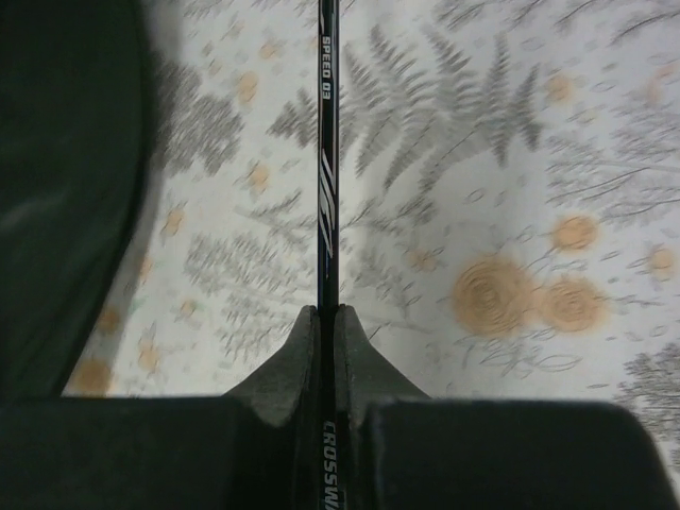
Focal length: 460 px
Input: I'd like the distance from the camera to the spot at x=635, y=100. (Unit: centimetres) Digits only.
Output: 24.9
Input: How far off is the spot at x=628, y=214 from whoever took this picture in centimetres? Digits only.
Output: 24.5
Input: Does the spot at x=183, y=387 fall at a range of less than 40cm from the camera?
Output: yep
